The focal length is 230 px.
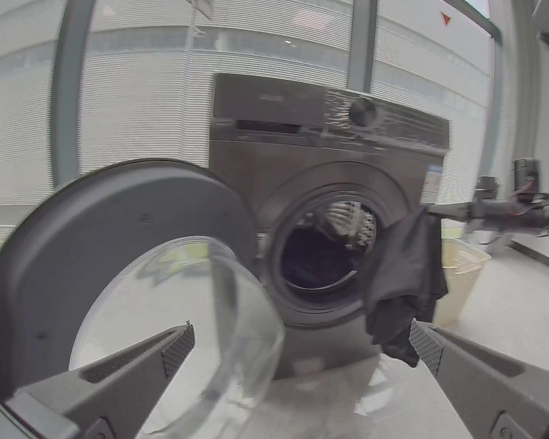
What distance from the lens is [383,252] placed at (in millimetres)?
406

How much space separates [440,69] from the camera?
3.710 ft

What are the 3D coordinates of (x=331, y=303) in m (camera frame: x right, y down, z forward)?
(0.150, 0.228, 0.596)

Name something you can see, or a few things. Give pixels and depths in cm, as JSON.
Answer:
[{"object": "garment", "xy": [404, 289], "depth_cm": 33.9}]

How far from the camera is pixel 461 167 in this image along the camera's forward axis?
1548 millimetres

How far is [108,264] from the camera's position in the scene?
173 millimetres

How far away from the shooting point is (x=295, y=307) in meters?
0.570

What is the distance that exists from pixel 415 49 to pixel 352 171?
4.218 feet

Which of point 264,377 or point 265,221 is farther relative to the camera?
point 265,221

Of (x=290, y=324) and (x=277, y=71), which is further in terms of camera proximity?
(x=277, y=71)

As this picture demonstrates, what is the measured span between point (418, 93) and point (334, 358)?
1.549m

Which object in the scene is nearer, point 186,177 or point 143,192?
point 143,192

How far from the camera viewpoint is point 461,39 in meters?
1.036

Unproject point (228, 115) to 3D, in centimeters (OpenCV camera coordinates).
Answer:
(-8.1, -17.7, 37.6)

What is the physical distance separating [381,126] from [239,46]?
2.994 ft

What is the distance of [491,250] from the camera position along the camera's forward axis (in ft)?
5.179

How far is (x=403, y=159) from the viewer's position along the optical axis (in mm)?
477

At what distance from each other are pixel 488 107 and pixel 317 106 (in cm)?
202.5
